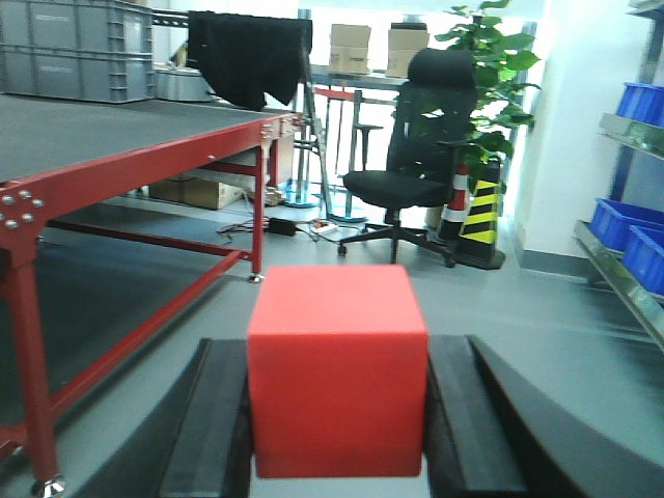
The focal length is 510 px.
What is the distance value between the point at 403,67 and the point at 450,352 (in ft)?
11.045

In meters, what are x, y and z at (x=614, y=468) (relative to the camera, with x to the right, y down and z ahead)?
(0.038, 0.032, 0.069)

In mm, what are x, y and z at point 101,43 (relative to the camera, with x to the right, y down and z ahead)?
(-1010, -824, 2254)

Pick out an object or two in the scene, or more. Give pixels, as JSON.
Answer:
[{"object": "leafy plant", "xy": [476, 61]}]

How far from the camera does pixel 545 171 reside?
8.961 ft

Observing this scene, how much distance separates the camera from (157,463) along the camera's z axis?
0.074 m

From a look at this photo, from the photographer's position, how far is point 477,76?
2.956m

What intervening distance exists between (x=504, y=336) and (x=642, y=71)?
1.408 metres

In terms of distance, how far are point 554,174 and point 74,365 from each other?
2391 mm

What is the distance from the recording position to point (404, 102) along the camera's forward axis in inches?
117.55

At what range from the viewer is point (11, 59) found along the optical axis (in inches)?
92.91

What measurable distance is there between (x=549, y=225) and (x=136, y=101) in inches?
88.28

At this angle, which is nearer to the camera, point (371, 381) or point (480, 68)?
point (371, 381)

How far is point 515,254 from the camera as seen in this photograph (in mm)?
3101

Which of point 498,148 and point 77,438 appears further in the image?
point 498,148

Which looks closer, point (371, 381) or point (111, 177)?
point (371, 381)

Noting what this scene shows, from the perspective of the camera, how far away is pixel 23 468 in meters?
1.273

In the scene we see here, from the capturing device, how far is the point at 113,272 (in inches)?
98.61
